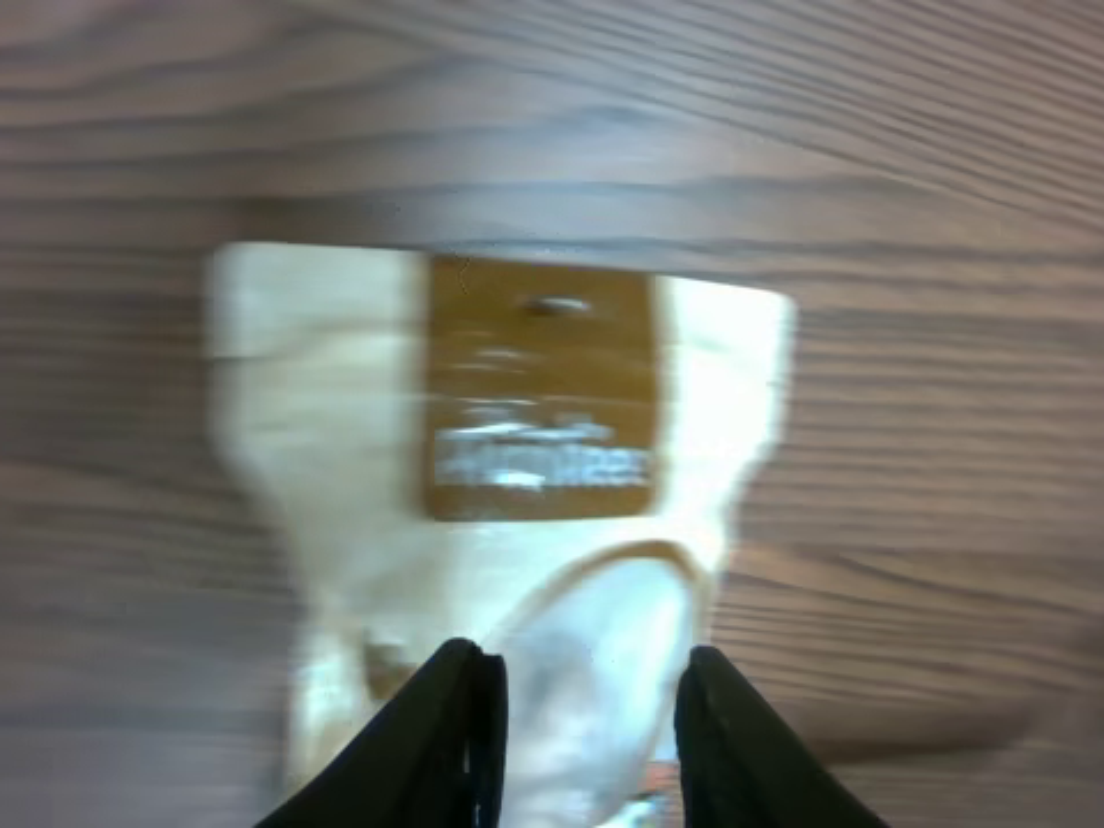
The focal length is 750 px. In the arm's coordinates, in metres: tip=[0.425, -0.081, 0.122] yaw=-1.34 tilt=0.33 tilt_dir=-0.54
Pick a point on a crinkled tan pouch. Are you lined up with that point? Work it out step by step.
Crinkled tan pouch: at (497, 422)
Spot straight below the gripper: (491, 472)
Offset right in the image ≈ 0.002 m
Offset up in the image ≈ 0.012 m
Image right, in the arm's axes = (cos(yaw), sin(yaw)) = (cos(-1.34), sin(-1.34)) = (0.229, -0.973)
Image up, in the arm's axes = (-sin(yaw), cos(yaw)) = (0.973, 0.229)
Move = offset right × image right + offset up × image up = 0.002 × (0.229, -0.973) + 0.012 × (0.973, 0.229) = (0.012, 0.001) m
New position = tip + move = (0.425, -0.081) + (0.012, 0.001) = (0.437, -0.080) m
Length of the move = √(0.012² + 0.001²) = 0.012 m
Lined up (within 0.02 m)? 0.012 < 0.02, so yes
